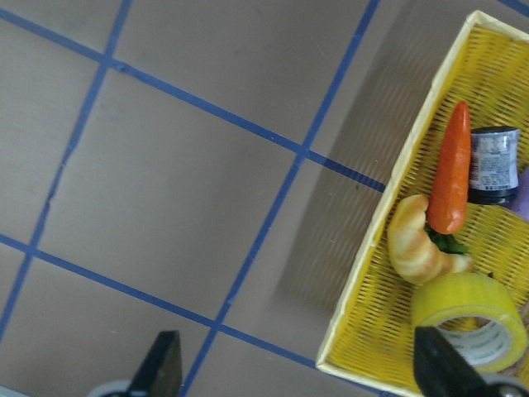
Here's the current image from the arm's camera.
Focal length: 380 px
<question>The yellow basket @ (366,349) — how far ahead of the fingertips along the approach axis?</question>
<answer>282 millimeters</answer>
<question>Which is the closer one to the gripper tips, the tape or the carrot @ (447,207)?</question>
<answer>the carrot</answer>
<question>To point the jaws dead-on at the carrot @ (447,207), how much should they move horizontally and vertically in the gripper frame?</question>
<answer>right by 182 millimeters; up by 26 millimeters</answer>
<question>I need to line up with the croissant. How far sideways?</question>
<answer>right by 151 millimeters</answer>
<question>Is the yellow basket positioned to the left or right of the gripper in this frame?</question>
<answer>right</answer>
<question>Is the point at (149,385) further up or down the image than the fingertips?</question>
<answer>down</answer>
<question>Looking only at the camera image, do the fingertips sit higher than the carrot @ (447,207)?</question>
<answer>no</answer>
